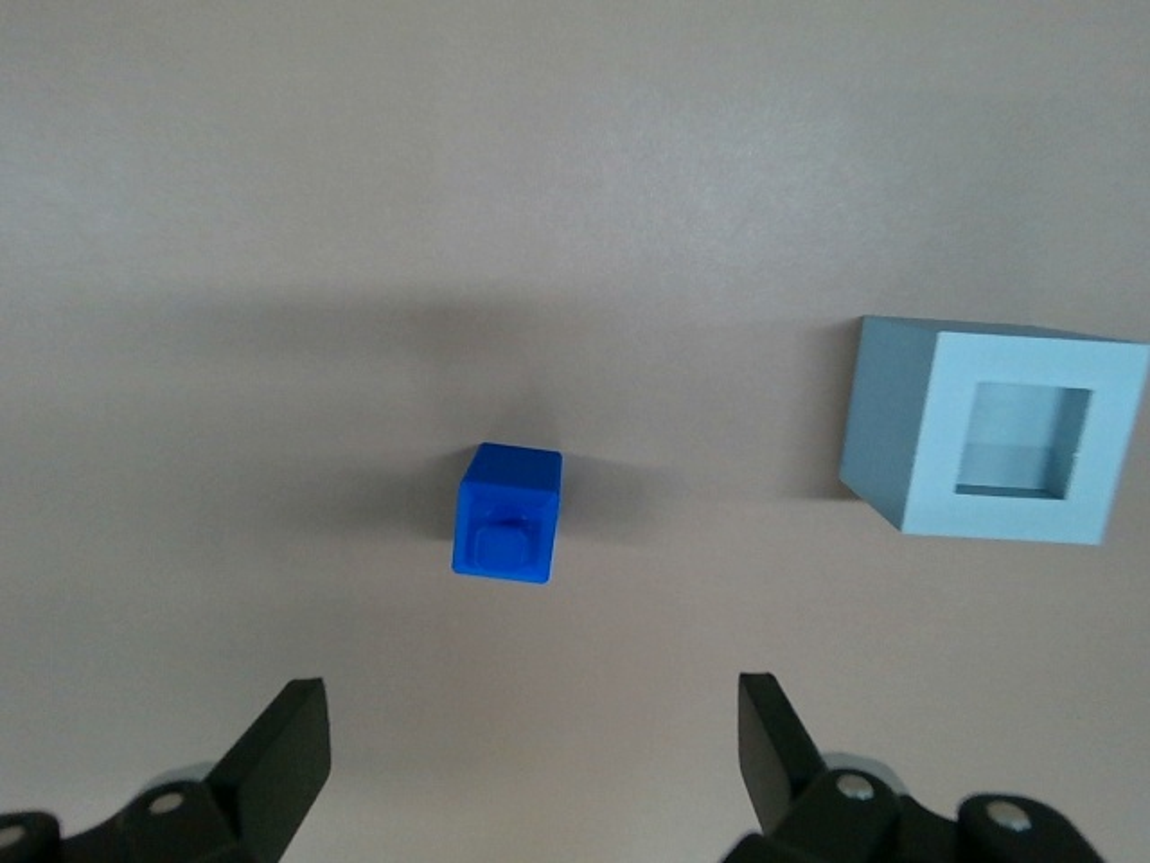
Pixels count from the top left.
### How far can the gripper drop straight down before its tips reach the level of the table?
23 cm.

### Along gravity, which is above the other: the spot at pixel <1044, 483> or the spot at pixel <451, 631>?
The spot at pixel <1044, 483>.

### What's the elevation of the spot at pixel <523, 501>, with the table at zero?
7 cm.

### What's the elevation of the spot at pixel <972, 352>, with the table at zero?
8 cm.

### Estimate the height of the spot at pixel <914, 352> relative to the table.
6 cm.

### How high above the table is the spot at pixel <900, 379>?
5 cm.

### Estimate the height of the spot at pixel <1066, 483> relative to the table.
8 cm.

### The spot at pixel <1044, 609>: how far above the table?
0 cm.

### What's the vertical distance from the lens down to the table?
37 cm.

